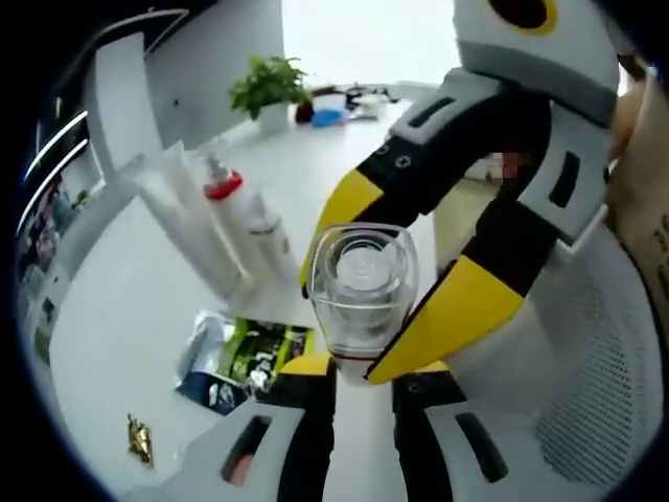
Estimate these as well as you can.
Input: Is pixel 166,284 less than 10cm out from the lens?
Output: no
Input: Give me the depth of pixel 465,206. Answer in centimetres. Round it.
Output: 150cm
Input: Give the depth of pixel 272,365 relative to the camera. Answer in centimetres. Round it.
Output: 18cm
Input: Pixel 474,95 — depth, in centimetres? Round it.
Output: 7cm
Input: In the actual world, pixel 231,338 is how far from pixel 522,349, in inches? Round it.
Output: 12in
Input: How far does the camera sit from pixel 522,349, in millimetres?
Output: 173mm
